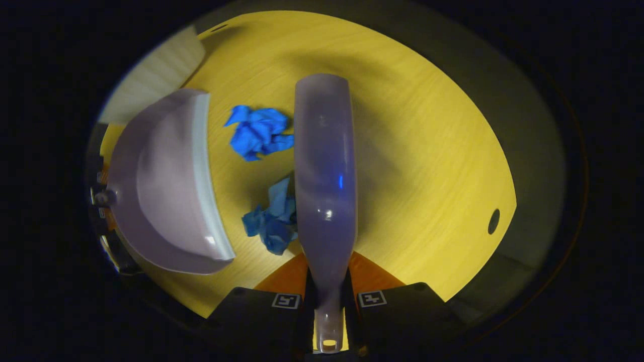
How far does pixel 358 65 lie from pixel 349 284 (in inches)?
9.01

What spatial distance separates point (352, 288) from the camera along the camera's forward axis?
75mm

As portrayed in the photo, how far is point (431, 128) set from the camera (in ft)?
0.464

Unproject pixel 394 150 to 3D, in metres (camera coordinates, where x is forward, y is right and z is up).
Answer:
(0.140, 0.068, 0.037)

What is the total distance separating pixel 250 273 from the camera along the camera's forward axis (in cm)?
14.4

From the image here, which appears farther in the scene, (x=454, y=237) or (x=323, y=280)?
(x=454, y=237)

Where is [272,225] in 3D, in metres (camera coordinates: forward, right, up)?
(0.114, -0.038, -0.035)

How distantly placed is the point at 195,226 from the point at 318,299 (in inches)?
5.89

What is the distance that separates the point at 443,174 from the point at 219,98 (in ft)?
0.875

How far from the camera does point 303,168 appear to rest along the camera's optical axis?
92 mm

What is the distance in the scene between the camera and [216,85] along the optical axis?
4.75 inches

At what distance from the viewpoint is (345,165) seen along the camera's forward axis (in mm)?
90

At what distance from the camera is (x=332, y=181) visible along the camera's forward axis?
88mm

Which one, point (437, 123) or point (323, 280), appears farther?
point (437, 123)

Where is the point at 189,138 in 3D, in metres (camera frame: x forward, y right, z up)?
(0.122, -0.145, 0.057)

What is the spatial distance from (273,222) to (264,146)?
0.070m

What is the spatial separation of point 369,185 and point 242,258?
156 mm

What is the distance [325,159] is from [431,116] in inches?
6.14

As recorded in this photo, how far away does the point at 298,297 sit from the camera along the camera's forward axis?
61 mm

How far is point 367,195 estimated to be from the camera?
0.142m
